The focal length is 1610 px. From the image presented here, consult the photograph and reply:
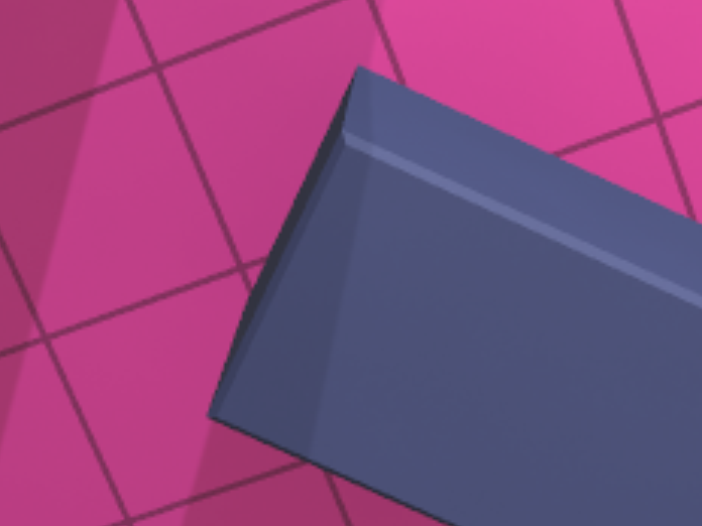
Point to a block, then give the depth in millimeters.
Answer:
[515, 349], 183 millimeters

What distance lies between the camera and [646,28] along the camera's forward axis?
216 mm

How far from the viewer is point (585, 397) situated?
7.26 inches

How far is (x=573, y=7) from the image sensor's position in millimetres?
215

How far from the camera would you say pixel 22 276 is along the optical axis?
230mm

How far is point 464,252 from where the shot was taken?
0.180 meters

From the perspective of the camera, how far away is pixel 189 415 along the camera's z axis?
0.235 m

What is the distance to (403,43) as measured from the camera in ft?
0.715
